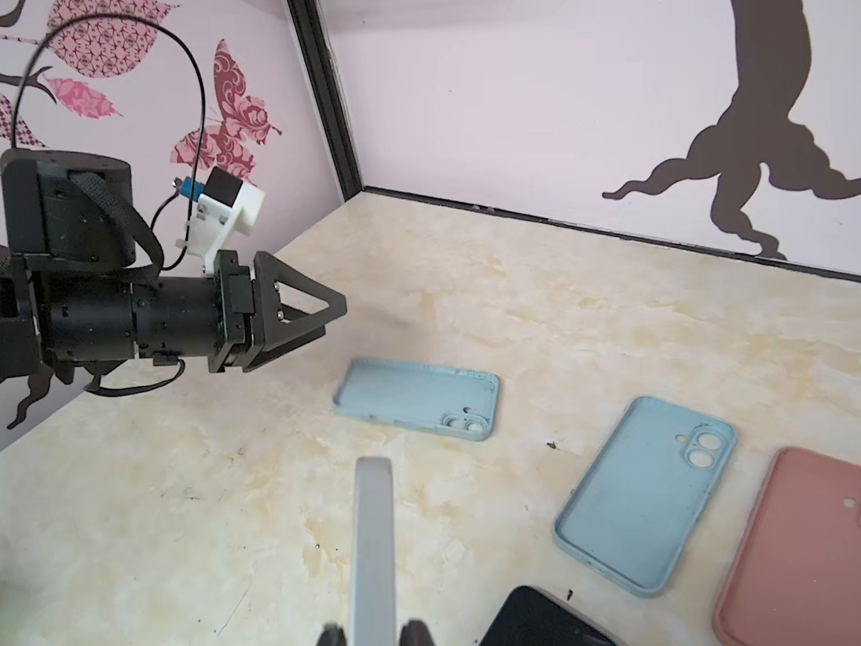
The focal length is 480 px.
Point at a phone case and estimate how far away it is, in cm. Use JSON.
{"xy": [416, 396], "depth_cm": 47.3}
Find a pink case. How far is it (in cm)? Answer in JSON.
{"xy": [818, 576], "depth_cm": 28.2}
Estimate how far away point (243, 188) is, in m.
0.386
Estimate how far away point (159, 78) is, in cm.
64.5
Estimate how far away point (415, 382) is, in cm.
48.6
